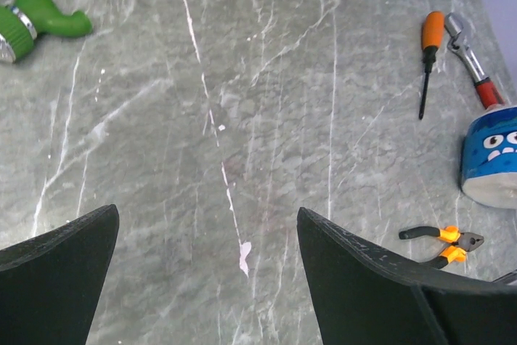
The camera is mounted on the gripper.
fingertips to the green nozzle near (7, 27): 22.8cm
